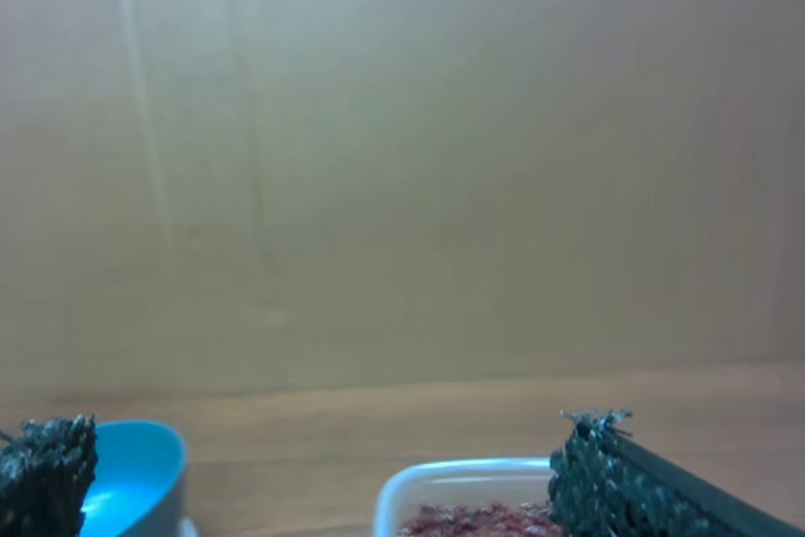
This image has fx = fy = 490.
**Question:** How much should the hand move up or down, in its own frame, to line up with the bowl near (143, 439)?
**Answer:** down: 0.237 meters

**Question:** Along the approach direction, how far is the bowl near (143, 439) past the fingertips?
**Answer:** about 0.243 meters

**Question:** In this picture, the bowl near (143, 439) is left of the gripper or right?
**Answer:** left

